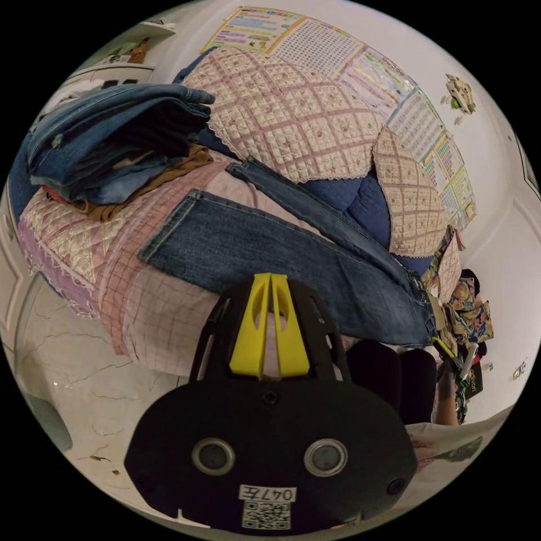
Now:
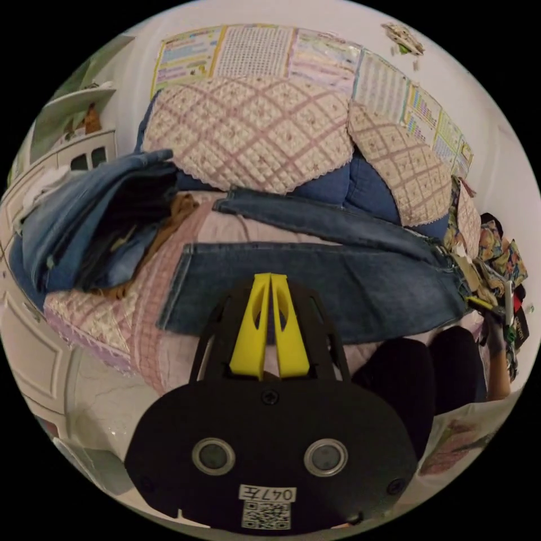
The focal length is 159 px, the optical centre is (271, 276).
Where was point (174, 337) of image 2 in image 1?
[155, 273]
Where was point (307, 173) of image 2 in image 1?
[323, 172]
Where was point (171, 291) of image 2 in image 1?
[166, 225]
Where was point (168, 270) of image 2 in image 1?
[167, 205]
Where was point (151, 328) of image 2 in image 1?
[130, 258]
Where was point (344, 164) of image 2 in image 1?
[358, 177]
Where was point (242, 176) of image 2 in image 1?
[263, 151]
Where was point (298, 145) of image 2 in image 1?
[325, 144]
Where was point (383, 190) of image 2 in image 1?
[383, 213]
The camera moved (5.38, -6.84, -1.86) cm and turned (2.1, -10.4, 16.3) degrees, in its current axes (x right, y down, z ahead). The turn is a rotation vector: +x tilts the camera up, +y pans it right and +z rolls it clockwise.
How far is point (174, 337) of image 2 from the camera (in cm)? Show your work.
In image 1: (155, 273)
Lens distortion: too large to triangulate
Depth by eye: about 26.9 cm
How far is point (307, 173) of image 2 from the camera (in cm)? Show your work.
In image 1: (323, 172)
Lens distortion: too large to triangulate
Depth by eye: about 68.9 cm
